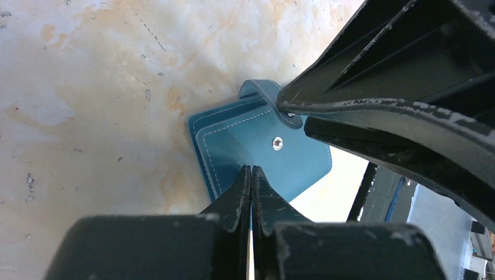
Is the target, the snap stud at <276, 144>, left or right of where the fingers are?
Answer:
Right.
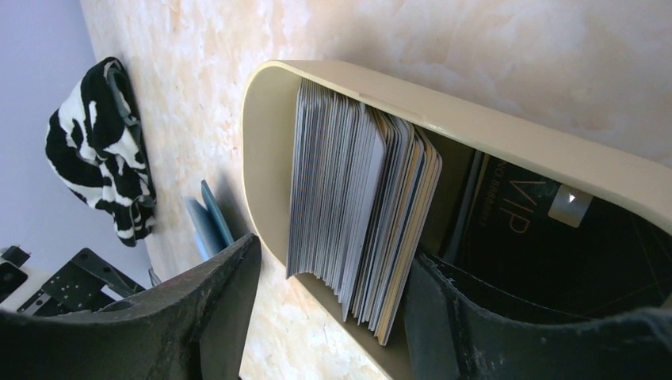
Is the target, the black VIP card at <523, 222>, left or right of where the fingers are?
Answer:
Right.
